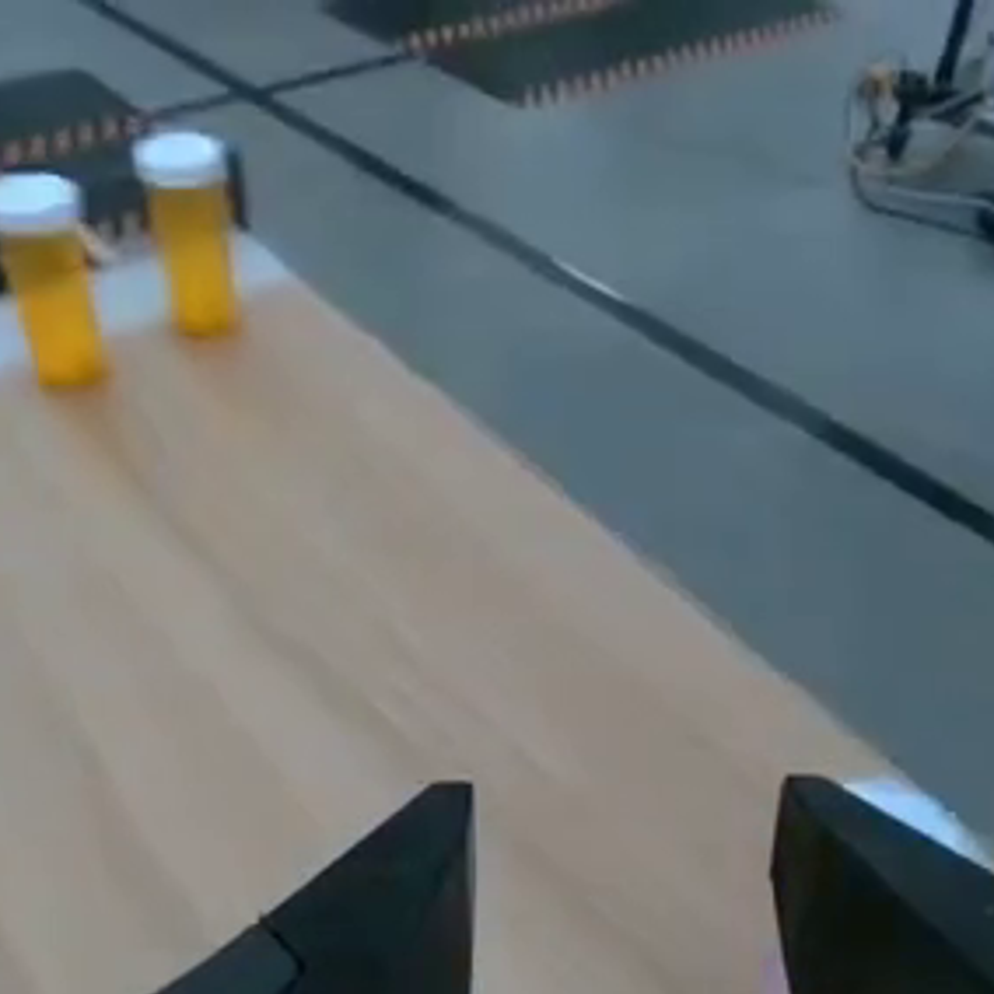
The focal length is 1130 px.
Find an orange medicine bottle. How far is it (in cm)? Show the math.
Pixel: (29, 204)
Edges: (25, 172), (59, 386)
Size in pixels = √((59 - 25)² + (386 - 172)²) = 217 px
True size ≈ 6.4 cm
Depth = focal length × true size / size in pixels = 1130 × 6.4 / 217 = 33.3 cm
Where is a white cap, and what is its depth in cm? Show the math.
Pixel: (176, 155)
Edges: (134, 159), (225, 159)
Size in pixels = 225 - 134 = 91 px
True size ≈ 2.8 cm
Depth = focal length × true size / size in pixels = 1130 × 2.8 / 91 = 34.8 cm
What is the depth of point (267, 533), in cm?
31.2
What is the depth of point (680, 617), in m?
0.29
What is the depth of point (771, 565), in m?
1.77
